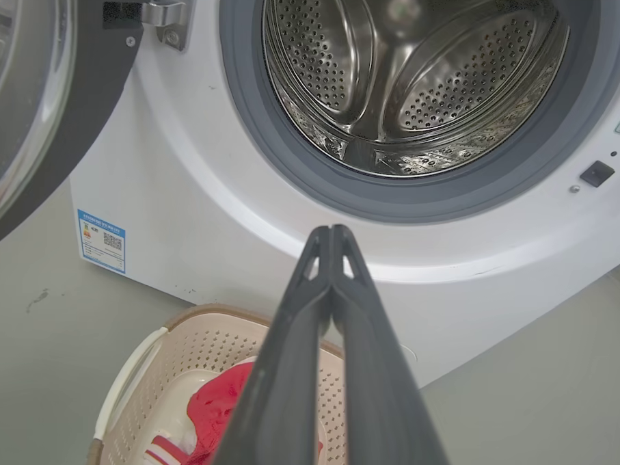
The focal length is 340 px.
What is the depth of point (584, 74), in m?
0.279
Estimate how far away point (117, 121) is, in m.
0.349
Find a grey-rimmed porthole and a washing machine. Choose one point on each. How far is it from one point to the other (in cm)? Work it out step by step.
Grey-rimmed porthole: pixel (329, 111), depth ≈ 74.1 cm
Washing machine: pixel (465, 116), depth ≈ 70.6 cm
Difference across the image ≈ 28.7 cm
Depth difference = 74.1 - 70.6 = 3.5 cm
Total distance = √(difference across the image² + depth difference²) = √(28.7² + 3.5²) = 28.9 cm
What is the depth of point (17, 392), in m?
0.406
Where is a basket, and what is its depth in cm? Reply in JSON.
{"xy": [210, 338], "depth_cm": 45.8}
